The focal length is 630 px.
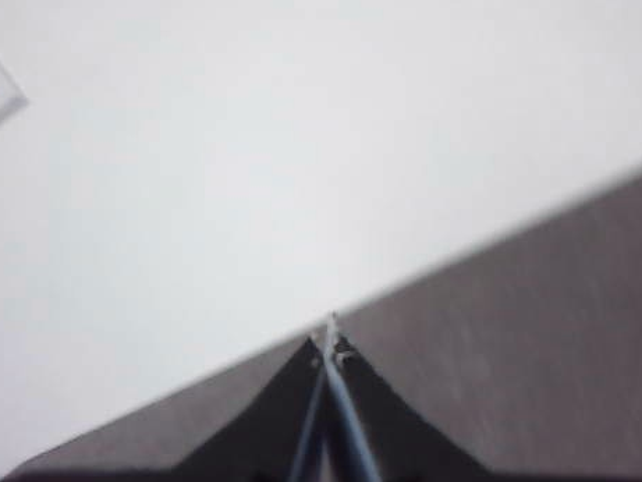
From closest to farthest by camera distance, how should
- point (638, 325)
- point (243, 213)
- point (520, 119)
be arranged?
point (638, 325), point (520, 119), point (243, 213)

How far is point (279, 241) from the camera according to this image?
88.1cm

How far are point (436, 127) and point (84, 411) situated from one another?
0.737 meters

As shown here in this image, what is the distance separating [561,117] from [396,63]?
0.208 meters

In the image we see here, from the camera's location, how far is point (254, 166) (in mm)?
843

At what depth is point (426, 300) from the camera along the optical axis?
779 mm

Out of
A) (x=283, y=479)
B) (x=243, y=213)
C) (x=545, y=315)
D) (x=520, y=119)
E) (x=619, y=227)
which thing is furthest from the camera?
(x=243, y=213)

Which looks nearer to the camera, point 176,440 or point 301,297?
point 176,440

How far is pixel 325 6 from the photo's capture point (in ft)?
2.449

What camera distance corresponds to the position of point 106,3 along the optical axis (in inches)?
30.66

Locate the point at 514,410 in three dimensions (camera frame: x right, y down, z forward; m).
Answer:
(0.160, 0.140, 0.521)

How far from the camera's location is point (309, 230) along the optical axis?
867 millimetres

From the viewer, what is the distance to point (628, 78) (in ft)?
2.352

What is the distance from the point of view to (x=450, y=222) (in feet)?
2.700

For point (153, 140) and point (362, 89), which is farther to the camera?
point (153, 140)

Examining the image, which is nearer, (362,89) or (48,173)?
(362,89)

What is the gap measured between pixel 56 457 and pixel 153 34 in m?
0.690

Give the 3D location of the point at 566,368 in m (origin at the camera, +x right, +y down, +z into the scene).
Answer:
(0.206, 0.107, 0.529)

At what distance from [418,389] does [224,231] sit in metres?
0.388

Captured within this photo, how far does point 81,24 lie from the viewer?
79.4 cm

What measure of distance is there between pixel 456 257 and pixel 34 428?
77.5 cm

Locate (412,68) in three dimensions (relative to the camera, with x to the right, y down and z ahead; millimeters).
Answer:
(112, -209, 758)

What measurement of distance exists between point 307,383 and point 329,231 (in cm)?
75.8
